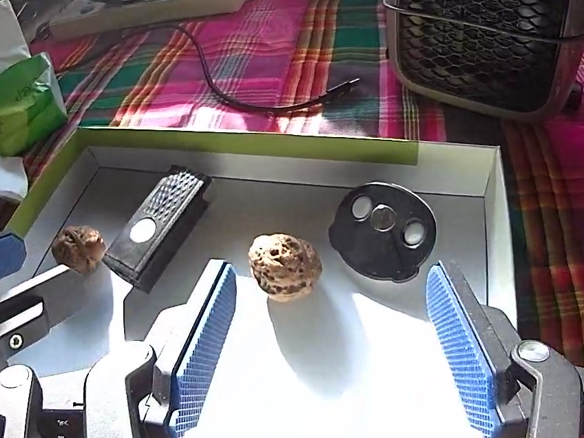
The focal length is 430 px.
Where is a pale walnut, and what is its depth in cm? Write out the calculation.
Position in the image: (284, 257)
Edge pixels: (272, 233), (297, 297)
Apparent size = sqrt((297 - 272)^2 + (297 - 233)^2) = 69 px
Real size ≈ 2.7 cm
Depth = focal length * real size / apparent size = 430 * 2.7 / 69 = 16.8 cm
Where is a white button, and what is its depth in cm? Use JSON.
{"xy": [142, 231], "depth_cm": 18.3}
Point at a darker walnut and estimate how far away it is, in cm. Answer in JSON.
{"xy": [78, 248], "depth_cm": 18.0}
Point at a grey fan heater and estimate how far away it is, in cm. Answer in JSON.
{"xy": [487, 18], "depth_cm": 19.9}
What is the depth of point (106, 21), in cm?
40.7
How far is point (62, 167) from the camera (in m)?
0.215
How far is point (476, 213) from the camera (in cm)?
19.5
